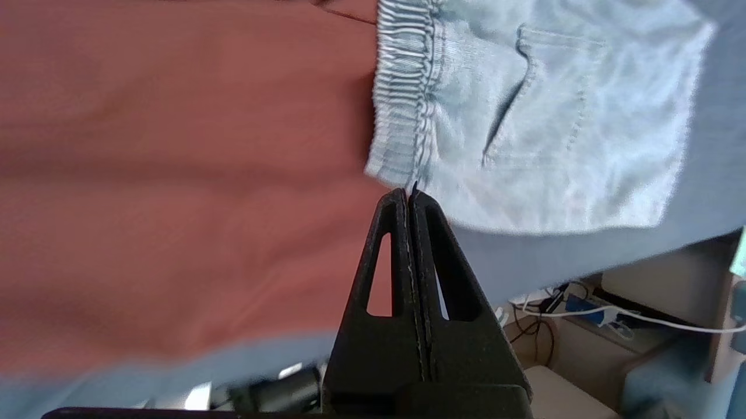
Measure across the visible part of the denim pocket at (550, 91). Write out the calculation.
Physical size ≈ 12.3 cm
Opposite edges: (530, 164), (566, 35)
Apparent size = √((566 − 530)² + (164 − 35)²) = 134 px
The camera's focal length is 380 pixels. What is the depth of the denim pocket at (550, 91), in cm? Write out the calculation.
Depth = focal length × physical size / apparent size = 380 × 12.3 / 134 = 34.9 cm
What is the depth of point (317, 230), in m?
0.32
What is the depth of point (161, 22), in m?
0.21
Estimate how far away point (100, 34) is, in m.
0.20
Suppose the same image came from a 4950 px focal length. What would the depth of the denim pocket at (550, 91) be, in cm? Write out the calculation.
Depth = focal length × physical size / apparent size = 4950 × 12.3 / 134 = 454.4 cm
